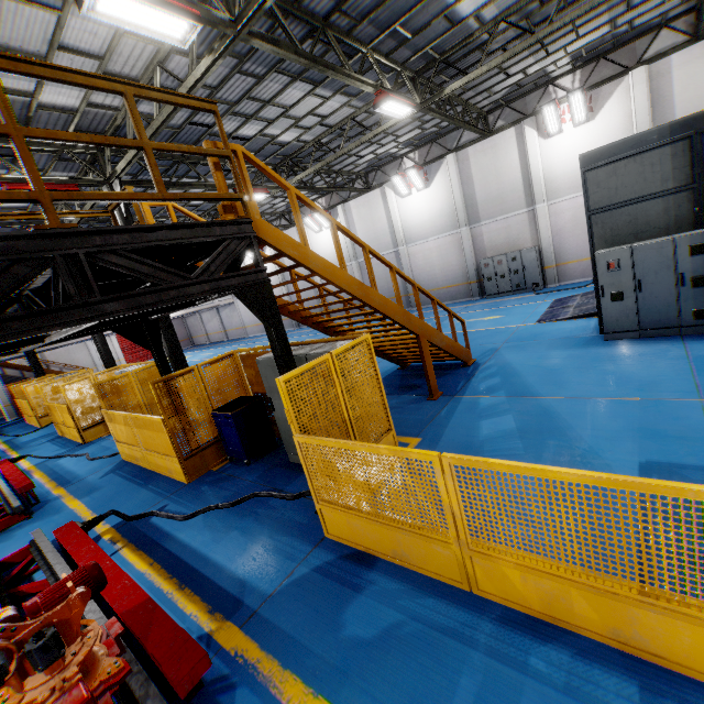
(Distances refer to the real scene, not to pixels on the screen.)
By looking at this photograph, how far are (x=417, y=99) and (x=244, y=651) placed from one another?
1474 cm

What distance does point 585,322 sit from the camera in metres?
10.7

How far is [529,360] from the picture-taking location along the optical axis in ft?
29.4

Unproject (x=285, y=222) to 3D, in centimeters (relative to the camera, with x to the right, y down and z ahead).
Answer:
(-530, -1029, 2802)

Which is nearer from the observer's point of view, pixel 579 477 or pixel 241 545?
pixel 579 477

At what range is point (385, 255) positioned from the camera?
2352 centimetres

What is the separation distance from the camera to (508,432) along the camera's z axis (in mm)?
5961

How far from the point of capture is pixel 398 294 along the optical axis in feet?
24.0

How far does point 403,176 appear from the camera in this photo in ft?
68.5

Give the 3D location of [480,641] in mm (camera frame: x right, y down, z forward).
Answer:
(1082, 2446, 2971)

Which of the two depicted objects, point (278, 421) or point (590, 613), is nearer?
point (590, 613)

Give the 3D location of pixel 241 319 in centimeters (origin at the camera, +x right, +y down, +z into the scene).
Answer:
(-1124, -330, 3578)

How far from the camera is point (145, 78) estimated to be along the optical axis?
855 cm

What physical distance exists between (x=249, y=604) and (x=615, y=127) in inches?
811

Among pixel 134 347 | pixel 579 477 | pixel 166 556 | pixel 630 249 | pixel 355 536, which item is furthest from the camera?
pixel 134 347

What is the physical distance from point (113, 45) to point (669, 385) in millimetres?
12768

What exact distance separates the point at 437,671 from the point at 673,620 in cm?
174

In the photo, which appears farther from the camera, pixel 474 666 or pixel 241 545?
pixel 241 545

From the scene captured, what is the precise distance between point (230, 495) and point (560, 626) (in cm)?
525

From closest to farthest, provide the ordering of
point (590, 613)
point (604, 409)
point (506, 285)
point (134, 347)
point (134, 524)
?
point (590, 613), point (604, 409), point (134, 524), point (506, 285), point (134, 347)

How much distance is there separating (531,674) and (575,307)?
12.4 meters

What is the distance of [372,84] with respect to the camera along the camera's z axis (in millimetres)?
9914

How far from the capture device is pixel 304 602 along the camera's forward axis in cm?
380
